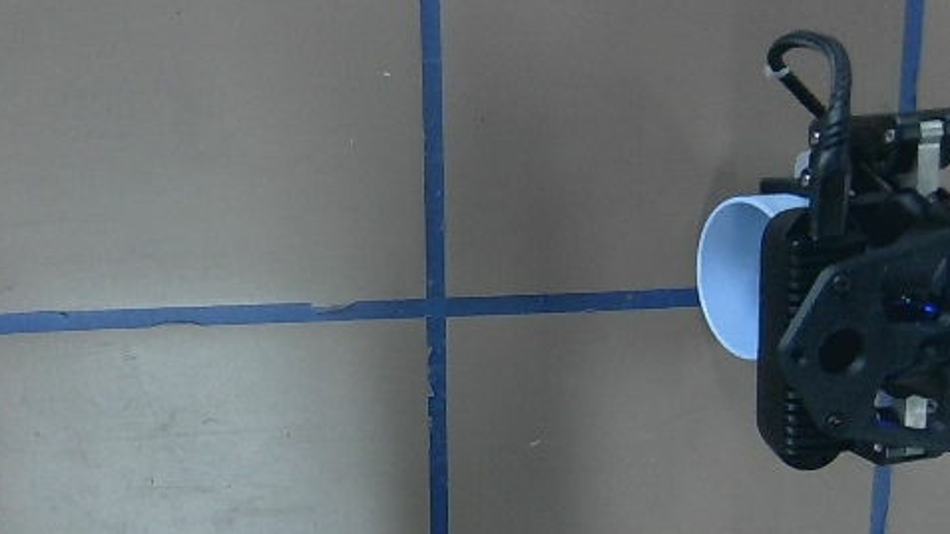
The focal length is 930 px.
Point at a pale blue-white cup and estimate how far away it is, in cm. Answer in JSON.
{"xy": [727, 260], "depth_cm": 45.6}
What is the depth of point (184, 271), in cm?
46.9
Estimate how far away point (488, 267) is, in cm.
47.4
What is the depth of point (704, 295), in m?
0.461
